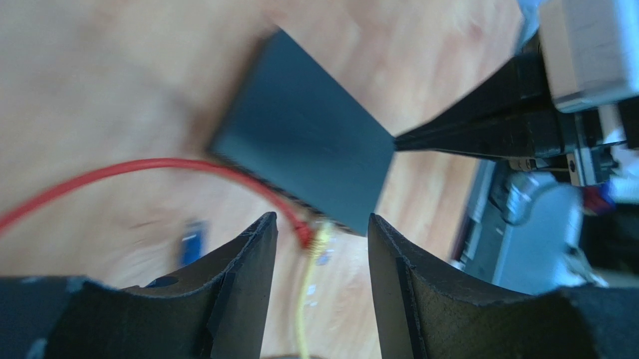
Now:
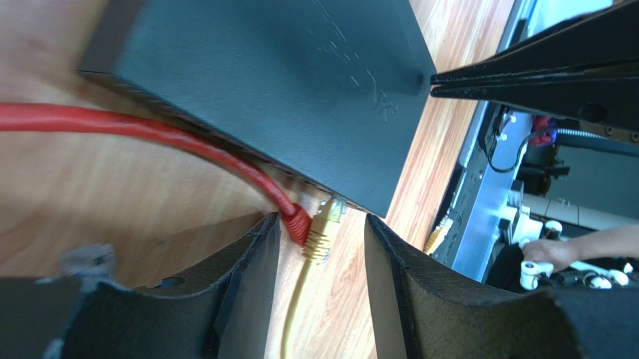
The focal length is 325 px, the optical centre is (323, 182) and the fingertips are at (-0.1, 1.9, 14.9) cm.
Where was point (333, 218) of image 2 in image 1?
[326, 228]
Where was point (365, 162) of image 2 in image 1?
[344, 196]
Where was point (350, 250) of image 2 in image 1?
[353, 267]
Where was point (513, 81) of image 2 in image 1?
[439, 134]
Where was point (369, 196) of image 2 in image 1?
[352, 217]
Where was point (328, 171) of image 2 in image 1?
[317, 195]
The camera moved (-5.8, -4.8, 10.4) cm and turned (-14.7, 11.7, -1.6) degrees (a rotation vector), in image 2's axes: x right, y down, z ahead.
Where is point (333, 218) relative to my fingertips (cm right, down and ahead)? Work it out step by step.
Match in image 1: (326, 228)
Lens distortion: small
With the camera's turn undone = (326, 228) rotated by (14.7, -11.7, 1.6) degrees = (258, 143)
Disparity in x = 258 - 333 = -75 px
Pixels from centre = 258 - 323 = -65 px
Depth = (focal length * move right - pixels from centre * move ahead) / disparity = (325 * (-5.8) - (-65) * 10.4) / (-75) = (-1885 - (-676)) / (-75) = -1209 / (-75) = 16.1 cm
Right of the camera = (x - centre x) * depth / focal length = (333 - 323) * 16.1 / 325 = 0.5 cm
Down from the camera = (y - centre y) * depth / focal length = (218 - 182) * 16.1 / 325 = 1.8 cm
Offset = (right, down, depth) - fingertips = (0.5, 1.8, 16.1) - (-0.1, 1.9, 14.9) = (0.6, -0.1, 1.2) cm
Between the fingers? maybe
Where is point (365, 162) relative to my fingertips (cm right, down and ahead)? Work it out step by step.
Match in image 1: (344, 196)
Lens distortion: small
With the camera's turn undone = (344, 196) rotated by (14.7, -11.7, 1.6) degrees = (277, 111)
Disparity in x = 277 - 365 = -88 px
Pixels from centre = 277 - 323 = -46 px
Depth = (focal length * move right - pixels from centre * move ahead) / disparity = (325 * (-5.8) - (-46) * 10.4) / (-88) = (-1885 - (-478.4)) / (-88) = -1406.6 / (-88) = 16.0 cm
Right of the camera = (x - centre x) * depth / focal length = (365 - 323) * 16.0 / 325 = 2.1 cm
Down from the camera = (y - centre y) * depth / focal length = (162 - 182) * 16.0 / 325 = -1.0 cm
Offset = (right, down, depth) - fingertips = (2.1, -1.0, 16.0) - (-0.1, 1.9, 14.9) = (2.2, -2.9, 1.1) cm
Between the fingers? no
